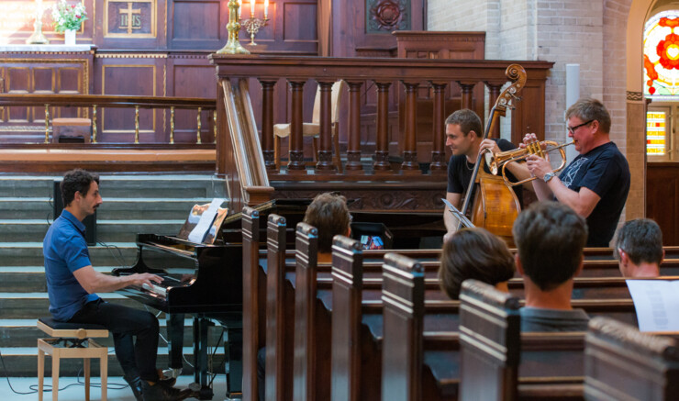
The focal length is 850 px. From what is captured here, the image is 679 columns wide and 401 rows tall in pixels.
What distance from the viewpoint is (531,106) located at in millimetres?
6762

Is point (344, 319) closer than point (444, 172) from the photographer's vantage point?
Yes

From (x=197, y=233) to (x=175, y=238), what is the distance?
37cm

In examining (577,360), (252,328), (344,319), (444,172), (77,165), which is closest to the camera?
(577,360)

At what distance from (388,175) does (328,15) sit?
14.0ft

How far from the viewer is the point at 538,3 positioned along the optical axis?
25.2ft

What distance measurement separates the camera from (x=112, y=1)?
1138cm

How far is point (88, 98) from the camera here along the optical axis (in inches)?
331

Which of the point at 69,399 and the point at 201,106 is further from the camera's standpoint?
the point at 201,106

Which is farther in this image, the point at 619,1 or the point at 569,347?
the point at 619,1

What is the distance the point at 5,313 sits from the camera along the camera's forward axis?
6.05m

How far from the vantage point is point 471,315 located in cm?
148

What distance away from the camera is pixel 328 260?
3436 mm

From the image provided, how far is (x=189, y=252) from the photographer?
16.1 ft

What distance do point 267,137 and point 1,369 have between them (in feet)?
7.96

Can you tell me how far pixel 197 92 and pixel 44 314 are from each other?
5.49m

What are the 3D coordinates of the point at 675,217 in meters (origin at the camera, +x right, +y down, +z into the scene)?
(3.94, 0.19, 10.01)

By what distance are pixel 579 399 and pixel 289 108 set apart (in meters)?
9.34

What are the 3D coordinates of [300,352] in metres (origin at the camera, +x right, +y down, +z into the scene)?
(-0.13, 0.50, 2.79)

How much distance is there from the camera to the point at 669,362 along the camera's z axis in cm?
103

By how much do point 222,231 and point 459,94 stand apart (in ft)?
13.1

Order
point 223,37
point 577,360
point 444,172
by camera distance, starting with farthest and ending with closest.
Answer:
point 223,37 → point 444,172 → point 577,360

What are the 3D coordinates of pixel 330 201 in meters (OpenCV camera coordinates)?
(-0.03, 0.00, 3.37)
